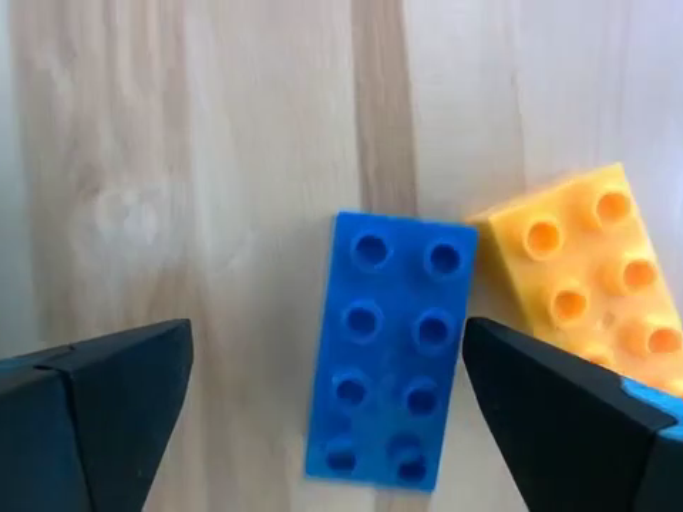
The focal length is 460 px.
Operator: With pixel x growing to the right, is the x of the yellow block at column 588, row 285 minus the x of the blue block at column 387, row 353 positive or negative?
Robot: Positive.
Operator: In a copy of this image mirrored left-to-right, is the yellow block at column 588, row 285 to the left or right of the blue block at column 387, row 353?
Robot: Left.
